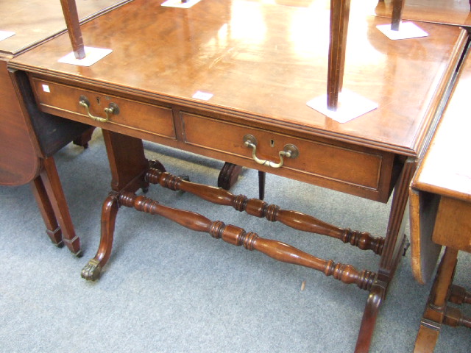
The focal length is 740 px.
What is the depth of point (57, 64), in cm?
158.5
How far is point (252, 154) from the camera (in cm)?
144.8
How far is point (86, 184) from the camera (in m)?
2.242
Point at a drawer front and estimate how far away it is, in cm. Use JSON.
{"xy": [304, 162], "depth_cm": 140.9}
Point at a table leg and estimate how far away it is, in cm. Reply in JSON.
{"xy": [121, 182], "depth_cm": 193.4}
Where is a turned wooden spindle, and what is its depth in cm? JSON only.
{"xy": [249, 240], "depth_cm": 175.0}
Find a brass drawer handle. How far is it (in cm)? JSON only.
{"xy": [284, 153], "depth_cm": 140.2}
